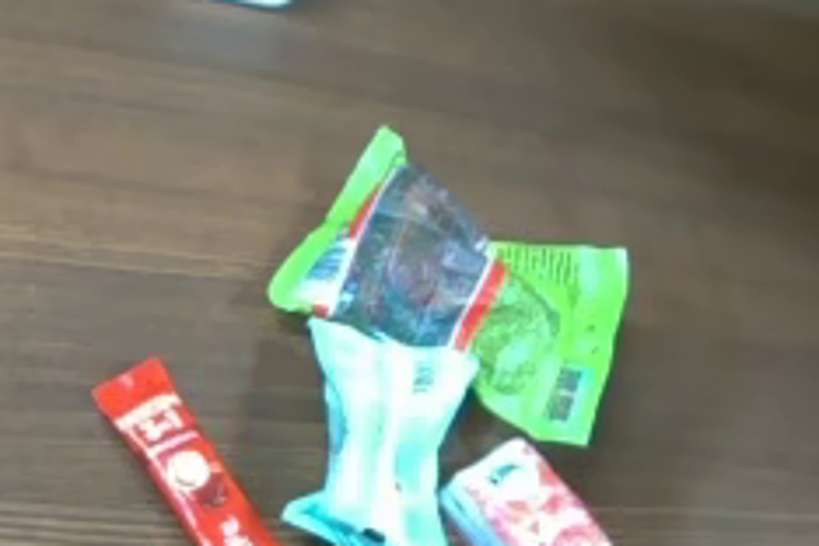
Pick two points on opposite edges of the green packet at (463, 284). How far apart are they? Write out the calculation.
Physical size ≈ 16.5 cm
Opposite edges: (325, 214), (608, 359)
Size in the image = √((608 - 325)² + (359 - 214)²) = 318 px
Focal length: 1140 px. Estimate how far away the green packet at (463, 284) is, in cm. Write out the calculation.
Distance from the camera = focal length · physical size / size in the image = 1140 · 16.5 / 318 = 59.2 cm
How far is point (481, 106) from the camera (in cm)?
75.0
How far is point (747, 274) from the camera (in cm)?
74.6
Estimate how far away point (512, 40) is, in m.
0.82
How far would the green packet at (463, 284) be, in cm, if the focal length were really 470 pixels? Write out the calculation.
Distance from the camera = focal length · physical size / size in the image = 470 · 16.5 / 318 = 24.4 cm
